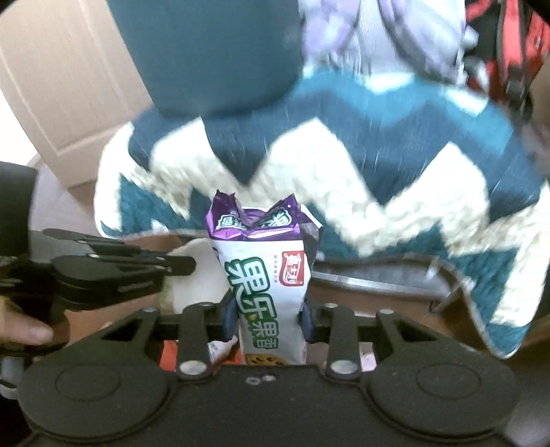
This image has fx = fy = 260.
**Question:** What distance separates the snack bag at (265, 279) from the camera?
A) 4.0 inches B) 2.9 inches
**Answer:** A

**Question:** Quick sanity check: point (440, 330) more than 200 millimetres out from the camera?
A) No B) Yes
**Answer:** B

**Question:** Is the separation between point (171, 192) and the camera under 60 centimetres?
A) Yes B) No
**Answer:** A

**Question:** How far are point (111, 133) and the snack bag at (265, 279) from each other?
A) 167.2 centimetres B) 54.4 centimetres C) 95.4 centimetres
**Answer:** C

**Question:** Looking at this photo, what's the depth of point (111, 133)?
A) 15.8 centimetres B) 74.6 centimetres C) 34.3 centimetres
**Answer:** B

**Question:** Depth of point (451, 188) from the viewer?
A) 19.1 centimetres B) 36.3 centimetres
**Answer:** A

